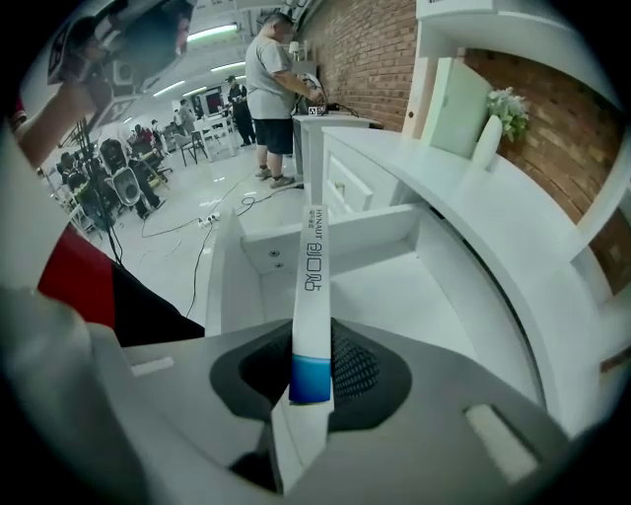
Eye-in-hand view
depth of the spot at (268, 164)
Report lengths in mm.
Roughly 1390 millimetres
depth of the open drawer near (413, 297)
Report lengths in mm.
Roughly 201 millimetres
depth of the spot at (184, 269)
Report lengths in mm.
Roughly 868 millimetres
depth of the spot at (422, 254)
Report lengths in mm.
Roughly 232 millimetres
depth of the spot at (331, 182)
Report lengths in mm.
Roughly 494 millimetres
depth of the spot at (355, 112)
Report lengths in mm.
Roughly 1110 millimetres
